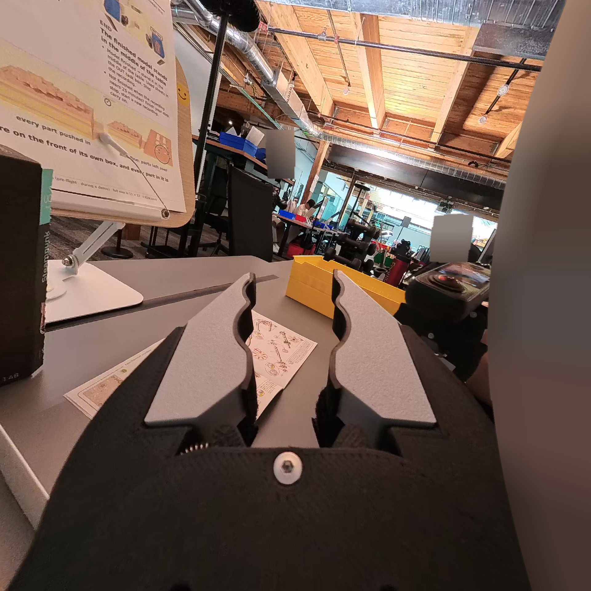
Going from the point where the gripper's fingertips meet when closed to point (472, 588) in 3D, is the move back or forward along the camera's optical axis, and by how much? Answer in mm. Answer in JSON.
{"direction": "back", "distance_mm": 116}

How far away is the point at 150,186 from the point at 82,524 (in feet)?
1.11

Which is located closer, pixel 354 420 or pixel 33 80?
pixel 354 420

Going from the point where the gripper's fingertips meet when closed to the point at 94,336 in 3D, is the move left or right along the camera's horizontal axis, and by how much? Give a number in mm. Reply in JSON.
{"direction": "left", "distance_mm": 222}

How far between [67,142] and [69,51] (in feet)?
0.27

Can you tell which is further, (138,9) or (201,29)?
(201,29)

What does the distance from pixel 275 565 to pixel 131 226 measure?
3243 millimetres

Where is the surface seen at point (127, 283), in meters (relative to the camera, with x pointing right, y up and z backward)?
(-0.277, 0.021, -0.410)

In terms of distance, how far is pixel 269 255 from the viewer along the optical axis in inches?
53.19

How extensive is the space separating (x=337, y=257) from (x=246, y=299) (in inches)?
45.19

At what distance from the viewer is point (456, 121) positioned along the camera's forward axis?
4.70m

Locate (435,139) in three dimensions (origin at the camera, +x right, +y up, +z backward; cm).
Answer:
(273.7, 304.4, -484.1)

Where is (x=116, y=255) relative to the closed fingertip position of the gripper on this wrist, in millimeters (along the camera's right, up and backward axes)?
(-1578, 343, -2038)

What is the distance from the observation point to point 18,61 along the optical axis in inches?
7.92

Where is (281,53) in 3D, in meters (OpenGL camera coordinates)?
(-0.242, 4.286, -4.384)

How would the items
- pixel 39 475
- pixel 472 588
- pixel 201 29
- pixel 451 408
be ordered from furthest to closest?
pixel 201 29 > pixel 39 475 > pixel 451 408 > pixel 472 588

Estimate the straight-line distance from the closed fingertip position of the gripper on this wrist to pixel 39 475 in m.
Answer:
0.20

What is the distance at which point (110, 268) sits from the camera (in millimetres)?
437

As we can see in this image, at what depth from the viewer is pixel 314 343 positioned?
440 millimetres

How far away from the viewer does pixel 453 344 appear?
245mm

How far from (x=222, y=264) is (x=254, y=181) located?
0.59 m

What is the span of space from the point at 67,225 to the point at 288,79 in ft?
15.91

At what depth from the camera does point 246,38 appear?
3341mm

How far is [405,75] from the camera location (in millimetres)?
4010

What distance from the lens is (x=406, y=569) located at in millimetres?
38

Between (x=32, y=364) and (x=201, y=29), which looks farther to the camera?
(x=201, y=29)

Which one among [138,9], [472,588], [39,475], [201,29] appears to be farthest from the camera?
[201,29]
